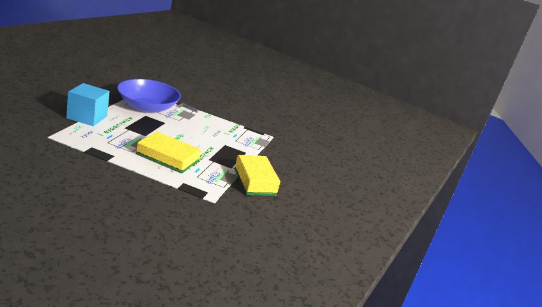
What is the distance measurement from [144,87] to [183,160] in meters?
0.338

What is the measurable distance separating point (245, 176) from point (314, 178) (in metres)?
0.175

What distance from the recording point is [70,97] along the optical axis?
100.3cm

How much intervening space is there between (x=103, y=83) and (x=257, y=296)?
0.727 m

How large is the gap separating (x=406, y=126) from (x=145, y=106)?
2.375 feet

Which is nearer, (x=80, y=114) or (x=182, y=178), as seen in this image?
(x=182, y=178)

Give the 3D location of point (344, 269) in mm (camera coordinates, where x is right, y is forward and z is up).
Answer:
(114, 805, -180)

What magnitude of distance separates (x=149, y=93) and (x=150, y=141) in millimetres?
265

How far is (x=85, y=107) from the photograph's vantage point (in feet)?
3.298

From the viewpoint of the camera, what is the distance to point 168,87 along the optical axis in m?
1.195

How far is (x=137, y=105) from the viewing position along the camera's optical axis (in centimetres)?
109.1

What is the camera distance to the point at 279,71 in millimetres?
1599

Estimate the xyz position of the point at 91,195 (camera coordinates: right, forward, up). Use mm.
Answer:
(-286, 824, -67)

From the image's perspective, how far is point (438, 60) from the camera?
60.43 inches

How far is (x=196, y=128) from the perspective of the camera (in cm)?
111.6

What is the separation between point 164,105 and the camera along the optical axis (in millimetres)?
1101

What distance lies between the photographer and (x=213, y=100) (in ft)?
4.204

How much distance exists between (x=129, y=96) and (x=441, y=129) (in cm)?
86.4

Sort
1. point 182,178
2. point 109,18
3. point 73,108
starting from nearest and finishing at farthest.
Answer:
point 182,178
point 73,108
point 109,18

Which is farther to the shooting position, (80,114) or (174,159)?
(80,114)

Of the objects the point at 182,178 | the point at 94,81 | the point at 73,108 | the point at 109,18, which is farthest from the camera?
the point at 109,18

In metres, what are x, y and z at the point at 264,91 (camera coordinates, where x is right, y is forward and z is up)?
(-0.018, 1.415, 0.168)
